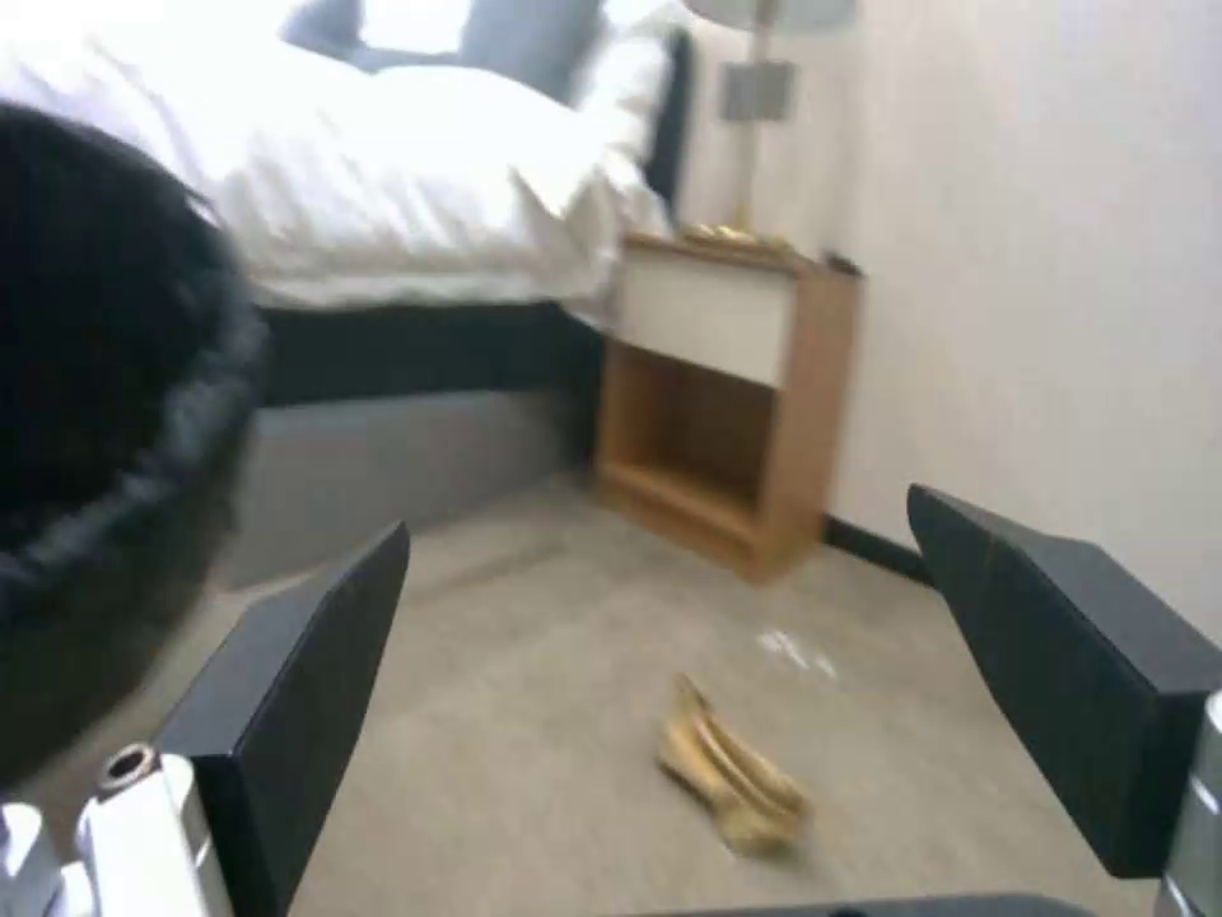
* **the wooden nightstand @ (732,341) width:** 19.2 in
